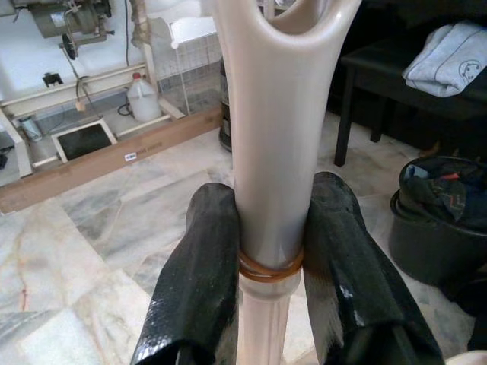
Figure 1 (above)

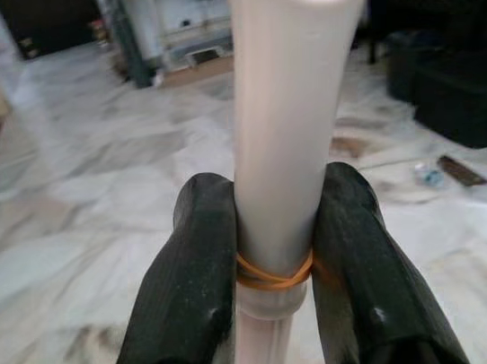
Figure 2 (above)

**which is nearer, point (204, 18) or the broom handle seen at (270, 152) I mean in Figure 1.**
The broom handle seen at (270, 152)

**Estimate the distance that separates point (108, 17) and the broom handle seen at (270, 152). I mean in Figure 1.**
1.685 m

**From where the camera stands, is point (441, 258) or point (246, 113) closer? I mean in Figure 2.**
Point (246, 113)

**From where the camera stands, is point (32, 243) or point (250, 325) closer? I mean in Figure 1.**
Point (250, 325)

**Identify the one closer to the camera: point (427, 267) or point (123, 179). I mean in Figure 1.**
Point (427, 267)

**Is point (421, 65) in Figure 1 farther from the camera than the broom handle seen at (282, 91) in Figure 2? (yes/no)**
Yes

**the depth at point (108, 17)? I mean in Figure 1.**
1.432 m

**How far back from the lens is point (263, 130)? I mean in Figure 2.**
0.069 m

